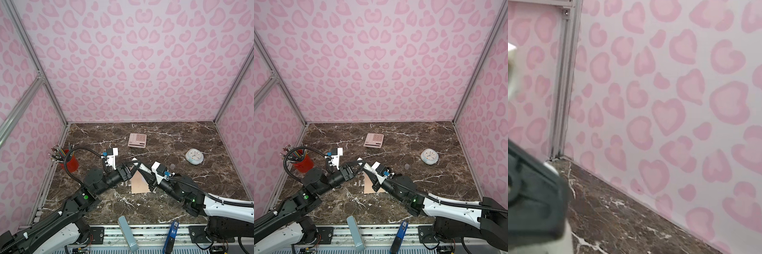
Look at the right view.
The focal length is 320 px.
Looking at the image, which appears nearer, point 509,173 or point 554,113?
point 509,173

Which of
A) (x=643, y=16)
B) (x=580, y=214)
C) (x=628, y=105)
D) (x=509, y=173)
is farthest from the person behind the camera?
(x=628, y=105)

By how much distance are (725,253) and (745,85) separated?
295mm

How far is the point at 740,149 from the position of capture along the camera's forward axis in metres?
0.670

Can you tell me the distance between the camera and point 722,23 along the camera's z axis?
658mm

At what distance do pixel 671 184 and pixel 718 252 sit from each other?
14.5 cm

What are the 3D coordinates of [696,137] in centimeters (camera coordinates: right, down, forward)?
(10.7, 1.7, 71.1)

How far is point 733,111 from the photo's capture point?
66.9 centimetres

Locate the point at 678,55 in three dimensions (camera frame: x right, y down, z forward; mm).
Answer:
(76, -136, 709)

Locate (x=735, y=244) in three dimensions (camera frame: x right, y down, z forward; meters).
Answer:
(0.167, 0.197, 0.695)

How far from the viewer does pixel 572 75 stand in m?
0.868

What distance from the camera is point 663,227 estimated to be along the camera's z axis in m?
0.692

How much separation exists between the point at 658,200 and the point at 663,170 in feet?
0.213

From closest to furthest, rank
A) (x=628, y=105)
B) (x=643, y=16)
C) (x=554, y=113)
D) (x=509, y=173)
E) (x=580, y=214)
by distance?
(x=509, y=173) → (x=580, y=214) → (x=643, y=16) → (x=628, y=105) → (x=554, y=113)

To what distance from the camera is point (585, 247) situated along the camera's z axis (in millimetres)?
574

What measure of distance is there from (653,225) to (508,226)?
25.13 inches

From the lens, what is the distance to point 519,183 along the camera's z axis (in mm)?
84

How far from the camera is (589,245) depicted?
58.0cm

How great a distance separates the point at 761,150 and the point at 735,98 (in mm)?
92

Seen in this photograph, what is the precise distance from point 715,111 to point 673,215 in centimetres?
22.6

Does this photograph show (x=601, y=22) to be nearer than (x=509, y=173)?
No

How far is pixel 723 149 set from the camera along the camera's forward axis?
2.250ft

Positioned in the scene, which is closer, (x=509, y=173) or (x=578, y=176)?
(x=509, y=173)
